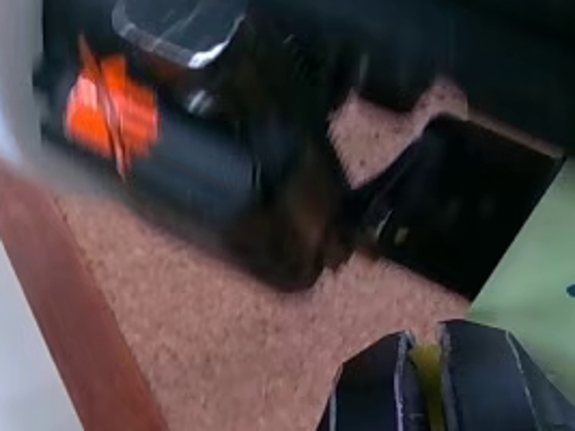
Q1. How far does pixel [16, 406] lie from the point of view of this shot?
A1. I'd estimate 22 cm.

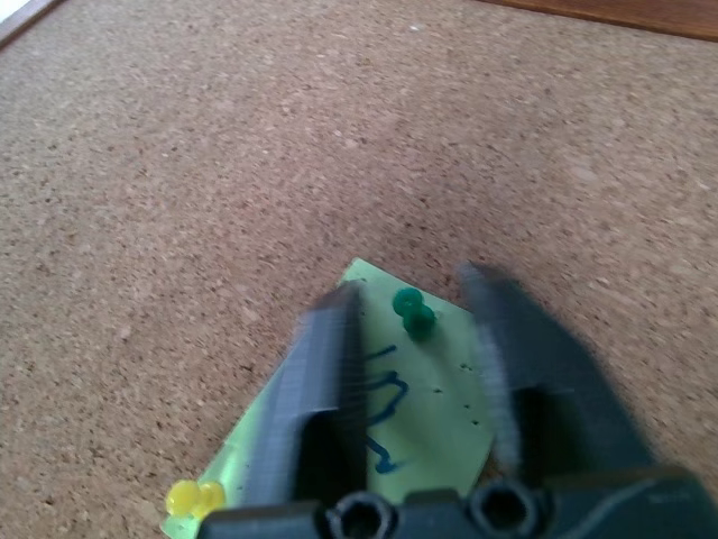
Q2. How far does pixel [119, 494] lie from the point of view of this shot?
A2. I'd estimate 10 cm.

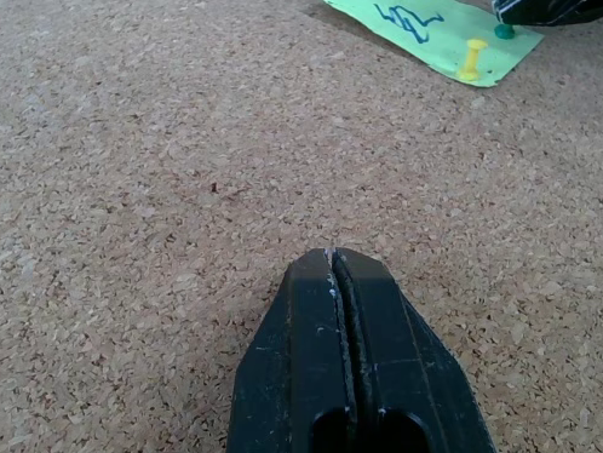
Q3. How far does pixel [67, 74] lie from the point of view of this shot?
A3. I'd estimate 15 cm.

